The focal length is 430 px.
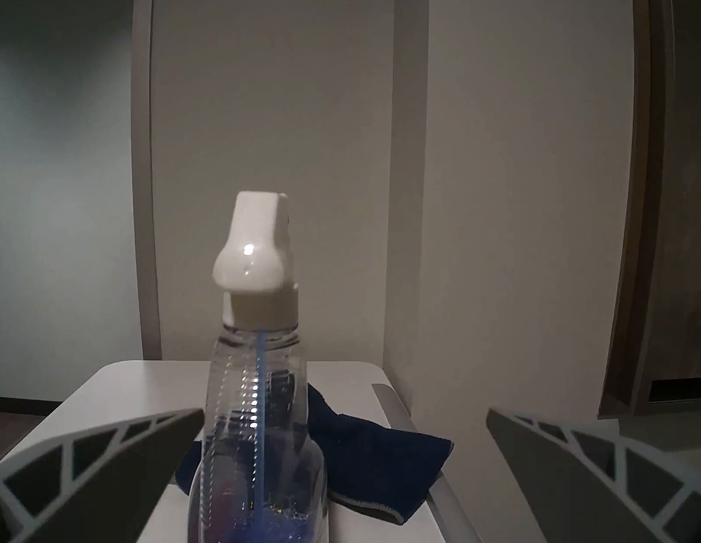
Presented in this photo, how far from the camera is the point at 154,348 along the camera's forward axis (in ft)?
2.667

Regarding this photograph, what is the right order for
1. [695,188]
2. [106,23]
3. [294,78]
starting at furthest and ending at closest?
[106,23] > [294,78] > [695,188]

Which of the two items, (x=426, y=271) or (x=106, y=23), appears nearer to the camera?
(x=426, y=271)

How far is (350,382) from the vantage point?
662 millimetres

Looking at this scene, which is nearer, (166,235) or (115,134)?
(166,235)

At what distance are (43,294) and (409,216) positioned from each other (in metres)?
2.539

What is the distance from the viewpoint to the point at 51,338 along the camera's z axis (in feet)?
7.743

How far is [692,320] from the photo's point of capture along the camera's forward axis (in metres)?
0.524

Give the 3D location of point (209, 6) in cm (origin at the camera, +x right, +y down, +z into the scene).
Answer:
(-24.8, -47.3, 72.5)

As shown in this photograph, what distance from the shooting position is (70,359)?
2383 millimetres

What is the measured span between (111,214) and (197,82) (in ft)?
5.956

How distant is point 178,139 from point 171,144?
16 millimetres

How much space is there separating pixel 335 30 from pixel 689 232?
2.072 ft

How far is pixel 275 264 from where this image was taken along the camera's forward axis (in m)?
0.146

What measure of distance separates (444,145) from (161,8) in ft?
1.937

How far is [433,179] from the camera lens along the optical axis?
0.532 m

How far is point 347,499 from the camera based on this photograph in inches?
14.50

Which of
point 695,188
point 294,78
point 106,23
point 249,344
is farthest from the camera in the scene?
point 106,23

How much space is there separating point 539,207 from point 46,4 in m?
2.816

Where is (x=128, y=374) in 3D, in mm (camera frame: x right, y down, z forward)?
(-359, 166, 660)

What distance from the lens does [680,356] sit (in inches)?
20.88

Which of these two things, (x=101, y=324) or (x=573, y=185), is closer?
(x=573, y=185)

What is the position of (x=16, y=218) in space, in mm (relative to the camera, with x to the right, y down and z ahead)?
(-1922, -324, 2242)
